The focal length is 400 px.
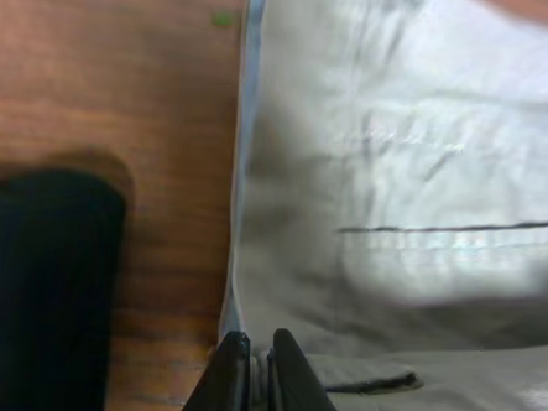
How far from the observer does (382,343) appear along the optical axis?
16.1 cm

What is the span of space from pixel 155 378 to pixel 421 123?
0.153 metres

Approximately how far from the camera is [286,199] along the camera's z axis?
0.518 feet

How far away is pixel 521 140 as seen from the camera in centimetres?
20.1

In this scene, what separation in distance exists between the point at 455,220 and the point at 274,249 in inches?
3.50

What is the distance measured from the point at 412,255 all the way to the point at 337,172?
4.8 centimetres

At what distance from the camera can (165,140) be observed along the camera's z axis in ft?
0.485

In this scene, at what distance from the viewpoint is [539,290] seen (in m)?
0.191

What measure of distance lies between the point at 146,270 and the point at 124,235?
1.4 centimetres

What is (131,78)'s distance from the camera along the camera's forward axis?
0.150 m

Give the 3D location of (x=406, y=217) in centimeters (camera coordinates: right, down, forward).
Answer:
(5.6, 0.5, 17.6)

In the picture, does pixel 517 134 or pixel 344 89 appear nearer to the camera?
pixel 344 89

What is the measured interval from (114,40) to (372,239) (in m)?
0.130

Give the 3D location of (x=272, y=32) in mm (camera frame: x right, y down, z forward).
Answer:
(-1, -73, 172)

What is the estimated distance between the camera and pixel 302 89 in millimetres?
171

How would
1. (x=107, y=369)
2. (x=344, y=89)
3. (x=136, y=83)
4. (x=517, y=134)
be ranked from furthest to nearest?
1. (x=517, y=134)
2. (x=344, y=89)
3. (x=136, y=83)
4. (x=107, y=369)

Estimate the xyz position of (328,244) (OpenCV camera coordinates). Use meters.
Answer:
(0.021, 0.015, 0.160)

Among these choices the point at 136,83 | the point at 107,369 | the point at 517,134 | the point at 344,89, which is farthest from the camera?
the point at 517,134

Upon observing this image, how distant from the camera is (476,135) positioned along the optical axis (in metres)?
0.194

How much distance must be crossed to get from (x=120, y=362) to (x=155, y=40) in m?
0.120

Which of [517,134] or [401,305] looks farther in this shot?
[517,134]

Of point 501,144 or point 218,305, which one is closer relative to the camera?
point 218,305

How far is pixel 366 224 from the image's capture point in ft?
0.552
